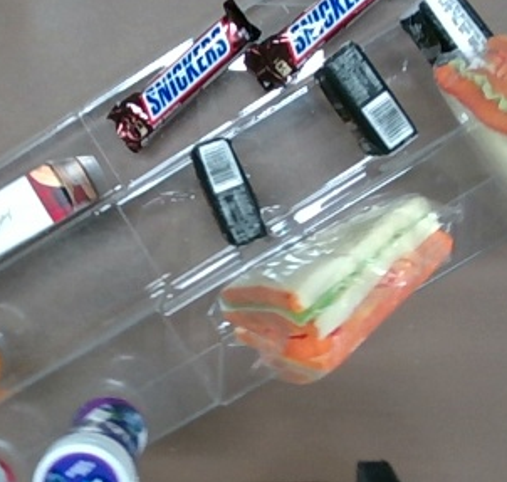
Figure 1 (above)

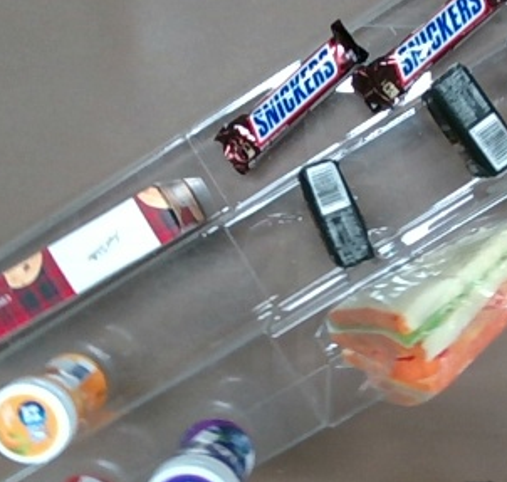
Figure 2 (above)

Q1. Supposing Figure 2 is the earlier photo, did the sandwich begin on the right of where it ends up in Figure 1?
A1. Yes.

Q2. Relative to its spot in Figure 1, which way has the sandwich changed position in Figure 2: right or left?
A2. Right.

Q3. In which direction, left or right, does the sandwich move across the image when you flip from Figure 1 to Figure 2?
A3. Right.

